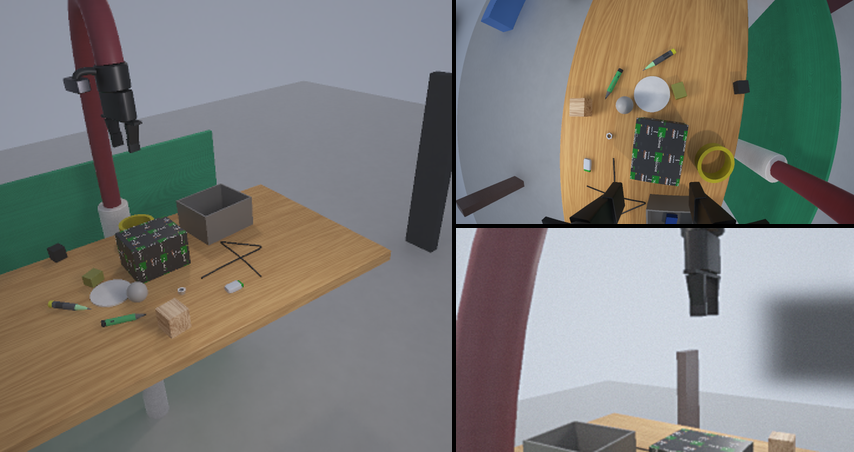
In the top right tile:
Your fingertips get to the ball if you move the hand 3 inches left, 3 inches up and 10 inches forward.
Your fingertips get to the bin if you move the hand 1 inch right, 6 inches down and 9 inches forward.
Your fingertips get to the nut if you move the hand 6 inches left, 0 inches up and 12 inches forward.
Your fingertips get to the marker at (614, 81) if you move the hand 5 inches left, 6 inches up and 11 inches forward.
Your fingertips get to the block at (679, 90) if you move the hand 2 inches right, 5 inches up and 11 inches forward.
